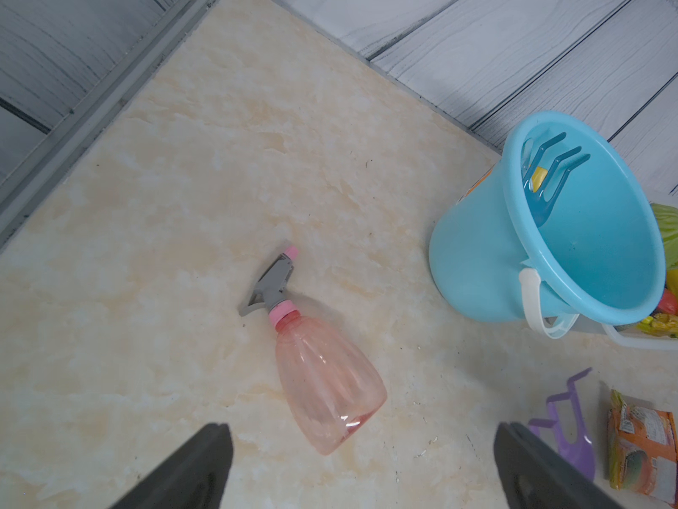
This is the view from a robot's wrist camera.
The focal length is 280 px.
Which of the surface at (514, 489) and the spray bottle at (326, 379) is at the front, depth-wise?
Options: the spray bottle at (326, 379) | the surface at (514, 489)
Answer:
the surface at (514, 489)
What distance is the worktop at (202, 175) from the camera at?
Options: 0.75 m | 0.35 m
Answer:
0.35 m
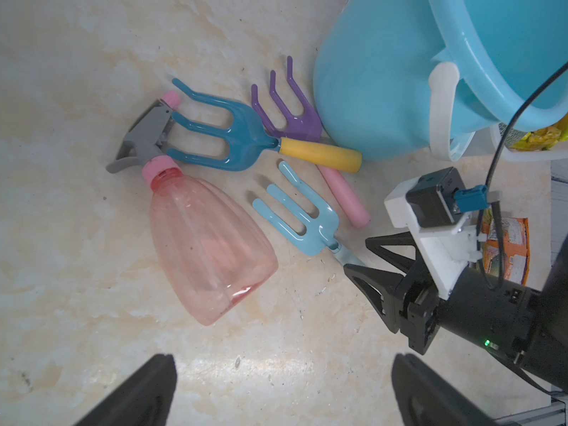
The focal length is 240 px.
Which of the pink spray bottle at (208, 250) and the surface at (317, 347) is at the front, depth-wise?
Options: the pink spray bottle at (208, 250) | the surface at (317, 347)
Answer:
the pink spray bottle at (208, 250)
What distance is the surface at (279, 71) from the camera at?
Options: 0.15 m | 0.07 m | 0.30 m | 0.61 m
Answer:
0.30 m
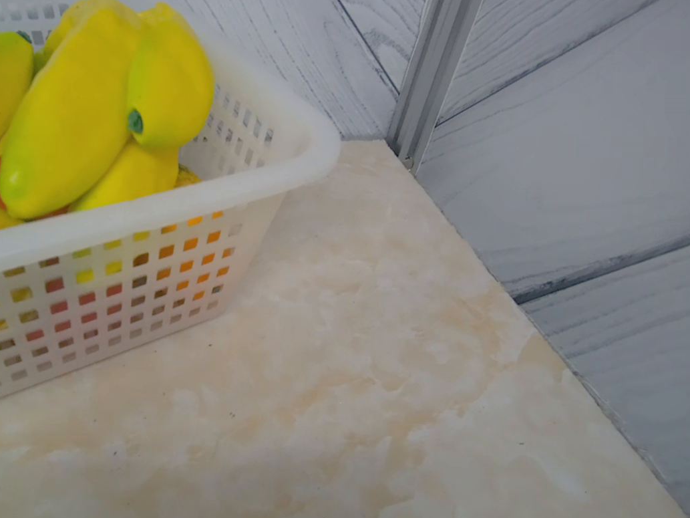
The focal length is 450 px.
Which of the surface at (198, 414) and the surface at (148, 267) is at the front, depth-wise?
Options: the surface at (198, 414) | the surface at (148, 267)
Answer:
the surface at (148, 267)
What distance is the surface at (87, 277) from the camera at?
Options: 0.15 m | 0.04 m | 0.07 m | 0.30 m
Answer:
0.15 m
